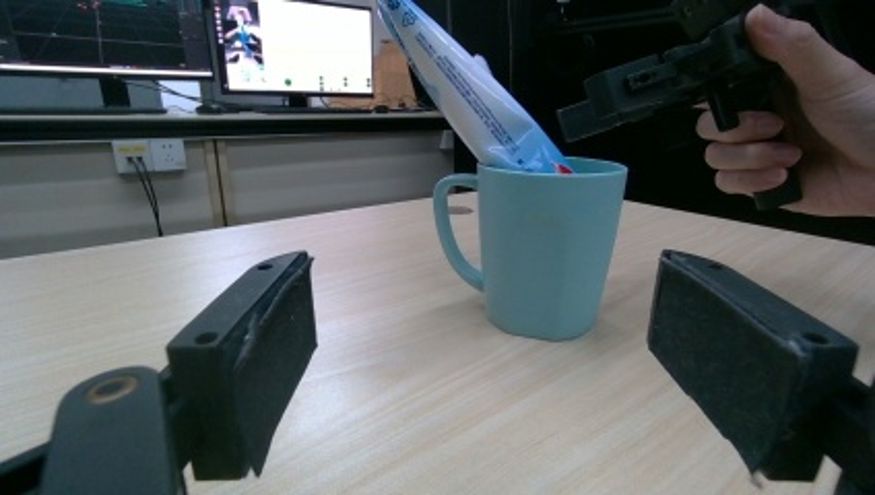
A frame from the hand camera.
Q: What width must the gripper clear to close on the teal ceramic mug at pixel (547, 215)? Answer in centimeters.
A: 10.8 centimeters.
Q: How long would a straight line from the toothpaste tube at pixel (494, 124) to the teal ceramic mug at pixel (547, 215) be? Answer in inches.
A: 2.5 inches.
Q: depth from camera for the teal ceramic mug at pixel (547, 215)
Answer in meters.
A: 0.242 meters.
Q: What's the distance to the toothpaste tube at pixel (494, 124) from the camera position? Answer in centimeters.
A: 26.1 centimeters.
